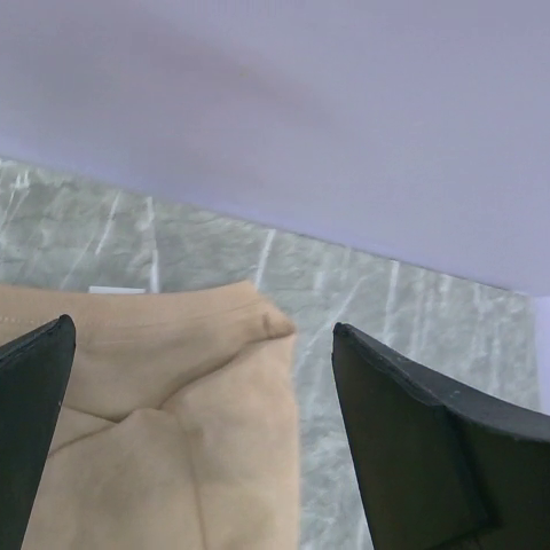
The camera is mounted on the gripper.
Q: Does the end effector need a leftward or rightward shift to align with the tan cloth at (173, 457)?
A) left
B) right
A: A
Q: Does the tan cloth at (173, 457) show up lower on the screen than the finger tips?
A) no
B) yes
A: B
